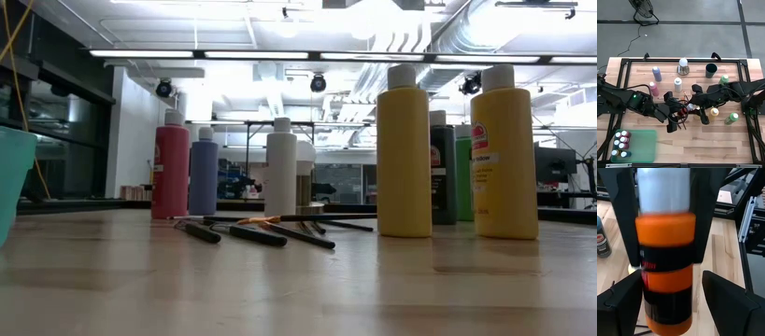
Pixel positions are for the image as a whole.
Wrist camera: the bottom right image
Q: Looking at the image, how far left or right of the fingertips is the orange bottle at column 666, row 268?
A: Left: 0.7 centimeters
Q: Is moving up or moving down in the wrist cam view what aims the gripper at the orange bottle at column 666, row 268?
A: Up
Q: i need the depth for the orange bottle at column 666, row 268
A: Around 7.8 centimeters
